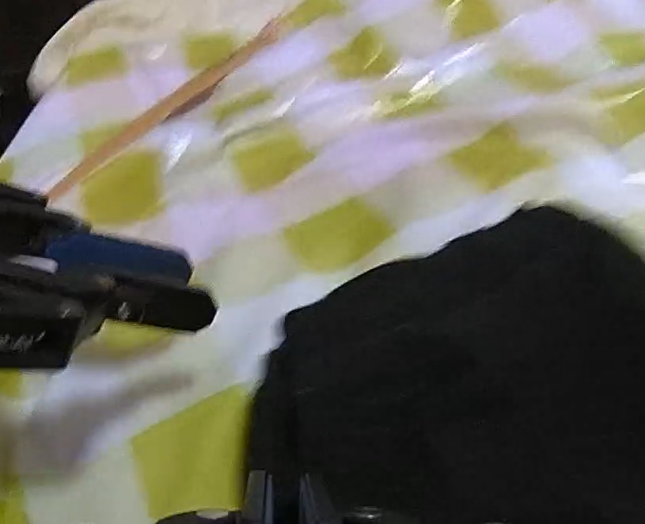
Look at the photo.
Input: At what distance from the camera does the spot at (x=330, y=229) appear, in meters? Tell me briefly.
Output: The depth of the spot at (x=330, y=229) is 0.346 m.
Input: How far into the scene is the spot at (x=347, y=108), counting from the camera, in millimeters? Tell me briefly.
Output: The depth of the spot at (x=347, y=108) is 438 mm.
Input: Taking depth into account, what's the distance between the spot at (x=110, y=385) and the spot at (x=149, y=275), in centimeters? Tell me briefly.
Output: The distance of the spot at (x=110, y=385) from the spot at (x=149, y=275) is about 10.5 cm.
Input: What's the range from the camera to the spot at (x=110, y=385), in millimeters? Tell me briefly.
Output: Seen from the camera, the spot at (x=110, y=385) lies at a depth of 260 mm.
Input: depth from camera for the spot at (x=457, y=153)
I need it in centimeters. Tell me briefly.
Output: In camera coordinates, the spot at (x=457, y=153) has a depth of 37.0 cm.
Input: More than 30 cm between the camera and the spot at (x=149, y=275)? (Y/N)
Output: N.
